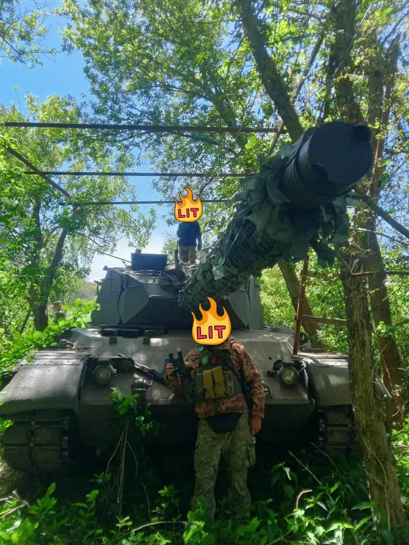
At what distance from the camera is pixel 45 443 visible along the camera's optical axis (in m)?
4.11

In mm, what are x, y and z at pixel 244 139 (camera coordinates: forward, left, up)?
(8109, -742, 2446)

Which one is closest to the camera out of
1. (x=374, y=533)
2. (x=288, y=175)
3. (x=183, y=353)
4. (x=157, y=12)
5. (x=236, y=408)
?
(x=288, y=175)

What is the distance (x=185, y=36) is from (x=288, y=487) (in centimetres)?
818

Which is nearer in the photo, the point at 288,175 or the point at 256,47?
the point at 288,175

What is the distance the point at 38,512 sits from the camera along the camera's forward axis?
307 centimetres

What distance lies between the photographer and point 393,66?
4.36 meters

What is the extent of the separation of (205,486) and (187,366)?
1070 mm

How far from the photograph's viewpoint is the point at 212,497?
154 inches

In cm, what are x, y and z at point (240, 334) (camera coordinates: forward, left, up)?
(589, -48, -83)

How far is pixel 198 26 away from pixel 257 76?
2.09 m

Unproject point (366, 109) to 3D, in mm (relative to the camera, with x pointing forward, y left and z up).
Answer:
(4828, -1774, 1788)

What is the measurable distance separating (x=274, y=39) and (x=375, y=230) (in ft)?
10.00

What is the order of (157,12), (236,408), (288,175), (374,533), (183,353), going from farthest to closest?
1. (157,12)
2. (183,353)
3. (236,408)
4. (374,533)
5. (288,175)

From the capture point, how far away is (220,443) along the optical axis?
398 cm

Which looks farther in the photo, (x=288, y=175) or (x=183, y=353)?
(x=183, y=353)

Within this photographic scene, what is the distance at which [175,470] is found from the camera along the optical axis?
4926mm

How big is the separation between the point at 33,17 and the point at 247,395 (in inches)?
357

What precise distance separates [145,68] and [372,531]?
10.5 metres

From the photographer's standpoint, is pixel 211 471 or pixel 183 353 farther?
pixel 183 353

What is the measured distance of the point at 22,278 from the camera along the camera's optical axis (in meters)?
11.6

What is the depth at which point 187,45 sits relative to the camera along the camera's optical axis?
8078mm

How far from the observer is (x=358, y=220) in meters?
4.04
